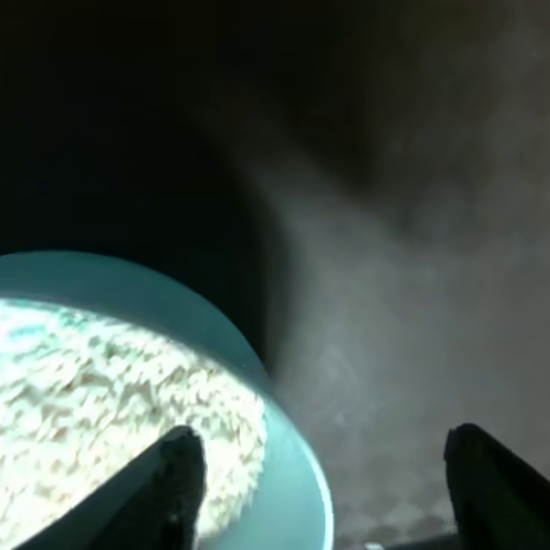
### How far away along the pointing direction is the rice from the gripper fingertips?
2.9 cm

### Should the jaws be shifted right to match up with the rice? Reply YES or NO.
NO

